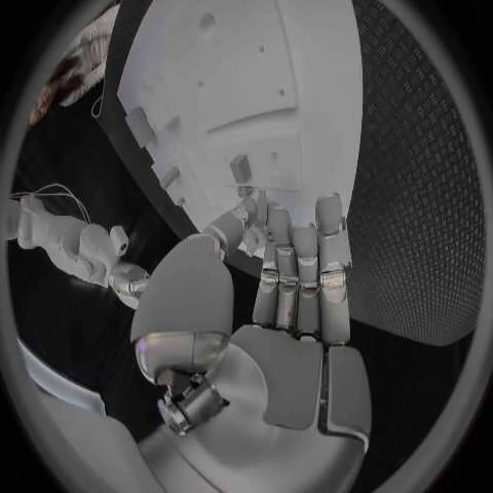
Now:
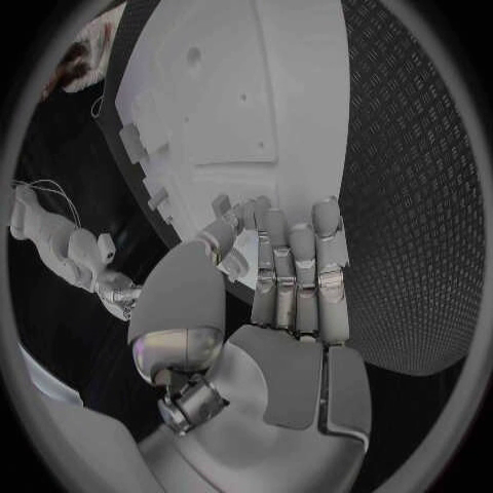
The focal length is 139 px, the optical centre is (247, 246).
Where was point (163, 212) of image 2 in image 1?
[174, 194]
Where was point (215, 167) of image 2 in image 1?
[231, 129]
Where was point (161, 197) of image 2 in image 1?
[172, 177]
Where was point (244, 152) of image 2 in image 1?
[264, 103]
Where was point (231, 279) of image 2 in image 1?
[249, 254]
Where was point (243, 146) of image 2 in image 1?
[263, 97]
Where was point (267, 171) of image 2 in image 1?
[288, 121]
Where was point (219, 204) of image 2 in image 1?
[238, 164]
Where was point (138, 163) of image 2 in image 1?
[145, 149]
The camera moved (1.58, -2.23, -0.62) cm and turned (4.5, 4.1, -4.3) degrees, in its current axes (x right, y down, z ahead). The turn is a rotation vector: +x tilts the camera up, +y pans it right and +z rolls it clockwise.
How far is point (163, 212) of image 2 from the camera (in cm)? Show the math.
Same point in image 1: (174, 194)
Lens distortion: too large to triangulate
Depth ≈ 28.2 cm
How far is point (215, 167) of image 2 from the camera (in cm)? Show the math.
Same point in image 1: (231, 129)
Lens distortion: too large to triangulate
Depth ≈ 13.9 cm
